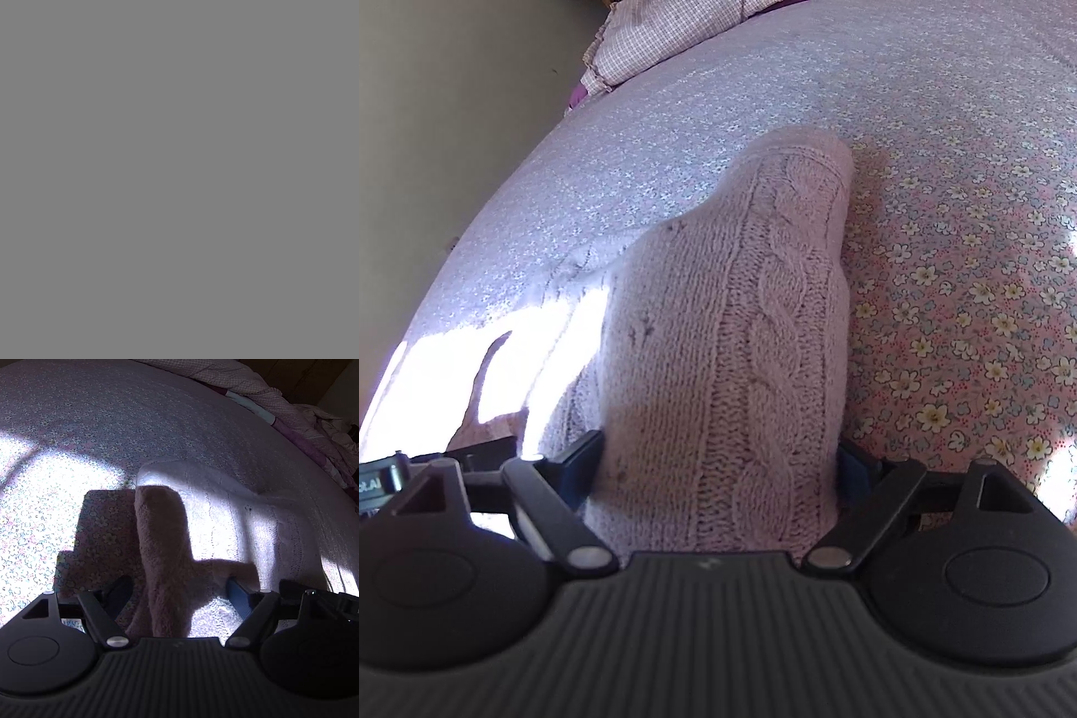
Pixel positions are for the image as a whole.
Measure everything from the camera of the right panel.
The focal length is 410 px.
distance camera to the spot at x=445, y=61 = 1.237 m
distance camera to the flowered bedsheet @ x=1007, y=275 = 0.145 m
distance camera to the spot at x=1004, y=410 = 0.122 m
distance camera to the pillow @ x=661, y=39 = 0.653 m
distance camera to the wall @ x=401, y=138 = 1.159 m
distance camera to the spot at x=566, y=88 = 1.886 m
